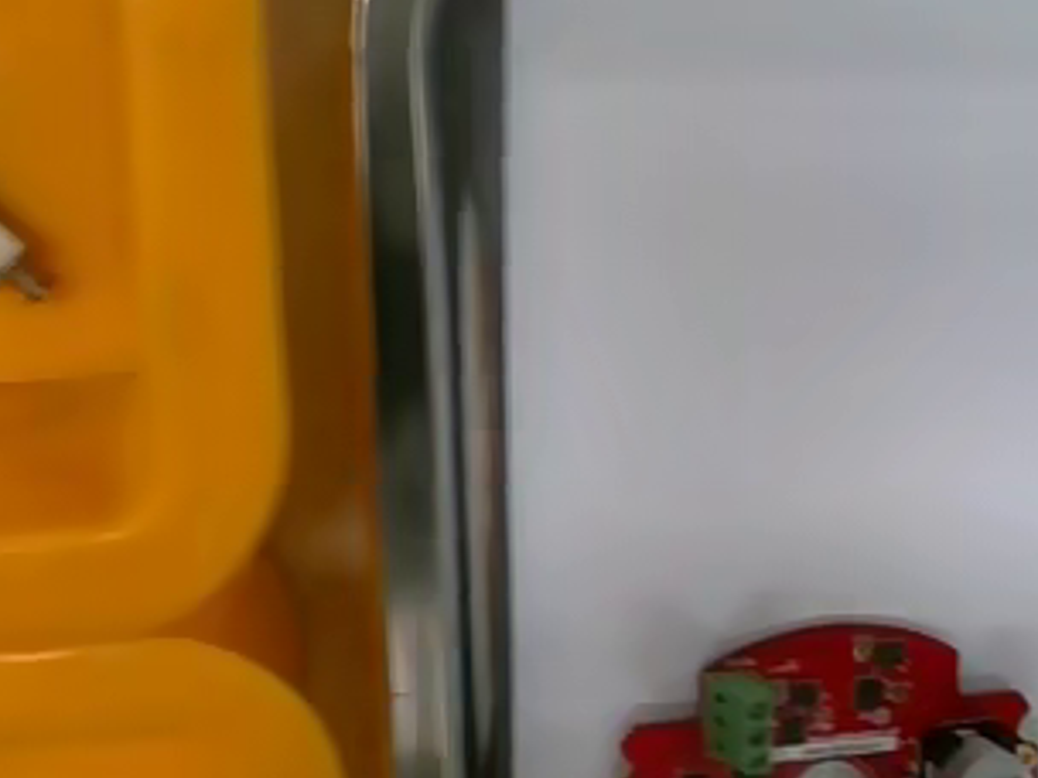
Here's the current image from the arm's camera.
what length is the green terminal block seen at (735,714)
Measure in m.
about 0.019 metres
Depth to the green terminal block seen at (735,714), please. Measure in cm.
about 25.4 centimetres
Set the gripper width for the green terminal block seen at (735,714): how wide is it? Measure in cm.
about 1.3 centimetres
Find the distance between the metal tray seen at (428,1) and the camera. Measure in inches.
about 7.8 inches
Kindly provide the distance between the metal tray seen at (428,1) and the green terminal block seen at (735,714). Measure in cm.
about 14.1 centimetres
